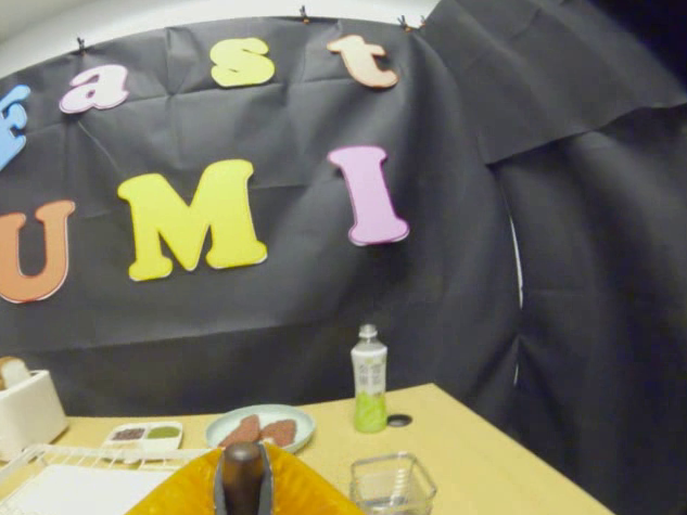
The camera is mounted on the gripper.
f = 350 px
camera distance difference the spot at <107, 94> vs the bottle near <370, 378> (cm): 19.1
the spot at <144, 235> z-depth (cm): 75.4
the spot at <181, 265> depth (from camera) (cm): 77.6
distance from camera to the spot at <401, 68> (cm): 96.4
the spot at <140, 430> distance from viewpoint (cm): 50.4
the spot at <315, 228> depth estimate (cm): 86.6
